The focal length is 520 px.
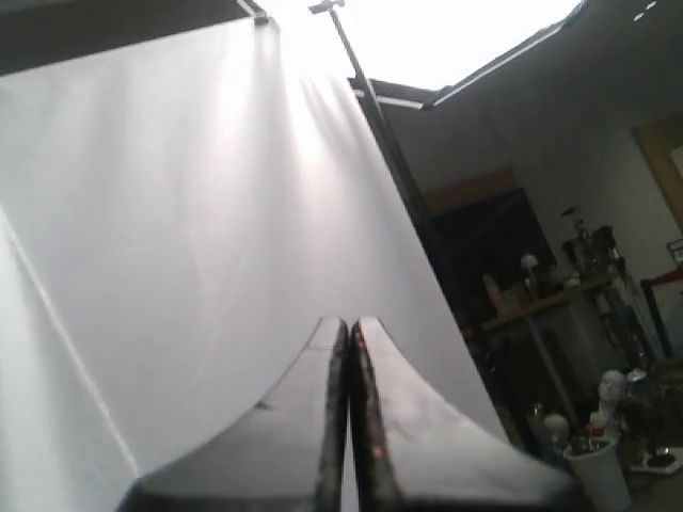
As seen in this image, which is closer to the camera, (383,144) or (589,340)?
(383,144)

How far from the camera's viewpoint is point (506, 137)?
3.785 metres

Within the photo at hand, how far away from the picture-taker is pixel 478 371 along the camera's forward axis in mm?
724

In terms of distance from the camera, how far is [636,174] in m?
3.910

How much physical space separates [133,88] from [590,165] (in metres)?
3.771

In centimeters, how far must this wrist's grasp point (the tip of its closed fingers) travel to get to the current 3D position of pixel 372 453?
5.2

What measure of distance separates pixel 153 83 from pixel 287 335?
0.400 metres

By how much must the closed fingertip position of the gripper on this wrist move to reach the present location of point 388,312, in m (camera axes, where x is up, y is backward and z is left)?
(-0.076, -0.613, -0.066)

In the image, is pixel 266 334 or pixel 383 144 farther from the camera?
pixel 383 144

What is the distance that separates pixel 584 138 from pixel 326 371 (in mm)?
4279

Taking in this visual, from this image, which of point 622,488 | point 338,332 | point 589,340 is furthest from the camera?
point 589,340

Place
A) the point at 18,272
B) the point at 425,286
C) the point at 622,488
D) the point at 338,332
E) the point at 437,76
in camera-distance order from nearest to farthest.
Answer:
the point at 338,332
the point at 18,272
the point at 425,286
the point at 437,76
the point at 622,488

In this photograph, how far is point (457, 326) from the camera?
0.735 meters

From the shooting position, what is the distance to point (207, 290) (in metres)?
0.692

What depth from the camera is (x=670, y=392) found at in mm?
3129

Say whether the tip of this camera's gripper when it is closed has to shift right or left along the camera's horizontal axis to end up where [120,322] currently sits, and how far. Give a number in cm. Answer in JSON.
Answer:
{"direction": "left", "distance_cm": 27.4}

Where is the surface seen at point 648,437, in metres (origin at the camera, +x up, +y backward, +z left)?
(-1.190, -3.086, -1.788)

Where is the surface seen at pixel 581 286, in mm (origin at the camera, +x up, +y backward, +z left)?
(-348, -3473, -1575)

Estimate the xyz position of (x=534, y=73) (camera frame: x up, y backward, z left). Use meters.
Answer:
(1.199, -3.961, -1.445)

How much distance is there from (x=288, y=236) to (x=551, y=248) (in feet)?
10.746

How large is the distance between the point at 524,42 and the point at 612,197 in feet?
11.331

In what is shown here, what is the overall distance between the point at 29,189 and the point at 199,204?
0.204 m

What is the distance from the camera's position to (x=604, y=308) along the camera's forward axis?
351.4 centimetres

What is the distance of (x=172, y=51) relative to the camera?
775mm

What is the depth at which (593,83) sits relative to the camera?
4.033 metres

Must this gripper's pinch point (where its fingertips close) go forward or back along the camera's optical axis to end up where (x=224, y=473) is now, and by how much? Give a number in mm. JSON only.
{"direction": "back", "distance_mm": 63}

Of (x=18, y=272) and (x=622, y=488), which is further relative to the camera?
(x=622, y=488)
